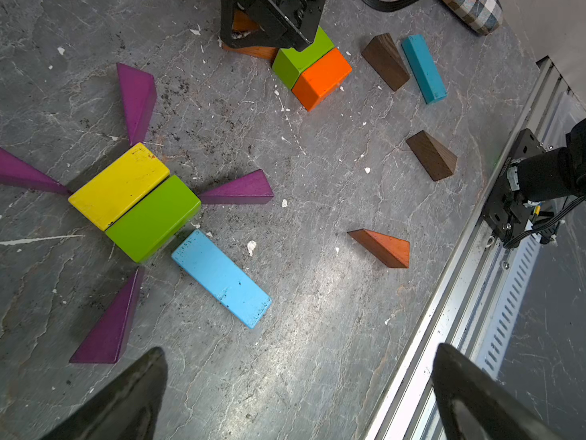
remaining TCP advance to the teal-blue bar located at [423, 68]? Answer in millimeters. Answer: 341 mm.
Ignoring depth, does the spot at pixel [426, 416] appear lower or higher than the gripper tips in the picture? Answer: Lower.
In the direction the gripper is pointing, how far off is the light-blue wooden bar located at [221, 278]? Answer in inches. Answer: 4.3 in.
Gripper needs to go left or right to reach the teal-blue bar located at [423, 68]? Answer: Right.
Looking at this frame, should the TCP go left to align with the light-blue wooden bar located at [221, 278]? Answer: Yes.
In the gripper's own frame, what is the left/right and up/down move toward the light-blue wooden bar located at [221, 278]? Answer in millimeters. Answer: Left: 63 mm / down: 55 mm.
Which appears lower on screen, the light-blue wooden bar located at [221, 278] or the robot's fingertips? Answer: The robot's fingertips.
